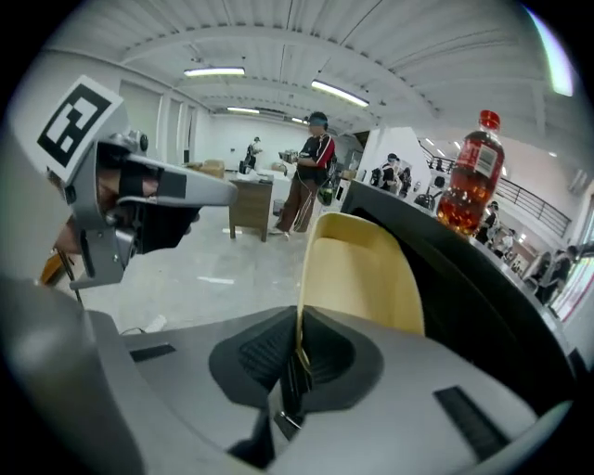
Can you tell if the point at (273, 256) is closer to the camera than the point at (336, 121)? yes
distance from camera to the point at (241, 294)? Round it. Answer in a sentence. The range from the camera to the point at (241, 294) is 1.1 metres.
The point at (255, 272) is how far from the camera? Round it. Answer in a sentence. In this image, the depth of the point at (255, 272) is roughly 1.4 metres.
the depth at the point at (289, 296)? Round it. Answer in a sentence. The scene depth at the point at (289, 296) is 1.2 metres.
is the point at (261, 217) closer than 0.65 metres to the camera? no
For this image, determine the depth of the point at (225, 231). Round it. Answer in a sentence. The z-distance from the camera to the point at (225, 231) is 1.8 metres.
